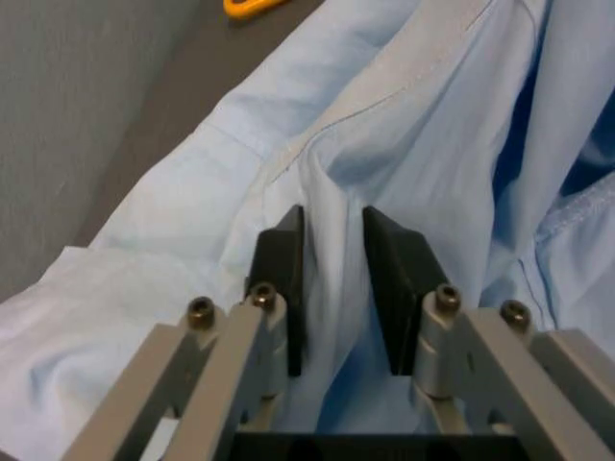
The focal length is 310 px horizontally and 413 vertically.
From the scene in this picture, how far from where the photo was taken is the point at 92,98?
361 millimetres

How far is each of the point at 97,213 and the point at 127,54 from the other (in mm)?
158

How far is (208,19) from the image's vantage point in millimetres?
424

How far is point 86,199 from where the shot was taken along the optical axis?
1.201 ft

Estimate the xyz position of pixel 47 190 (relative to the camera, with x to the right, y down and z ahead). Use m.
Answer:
(-0.277, -0.034, 0.332)

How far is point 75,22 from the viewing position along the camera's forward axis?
33.9cm

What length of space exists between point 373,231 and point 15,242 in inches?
14.66

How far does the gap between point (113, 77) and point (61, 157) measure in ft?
0.316

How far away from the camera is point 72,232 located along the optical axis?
35.7 cm

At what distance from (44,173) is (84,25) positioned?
13.1 cm

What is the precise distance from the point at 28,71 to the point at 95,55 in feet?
0.228

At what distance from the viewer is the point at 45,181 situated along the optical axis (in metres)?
0.330

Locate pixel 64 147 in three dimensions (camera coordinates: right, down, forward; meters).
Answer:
(-0.266, -0.071, 0.342)

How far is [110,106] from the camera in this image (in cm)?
37.9

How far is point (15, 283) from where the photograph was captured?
316 mm

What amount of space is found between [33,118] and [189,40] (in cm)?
19.6

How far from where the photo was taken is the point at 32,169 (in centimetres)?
31.9

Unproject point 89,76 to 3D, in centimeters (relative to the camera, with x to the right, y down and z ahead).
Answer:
(-24.8, -13.5, 35.7)
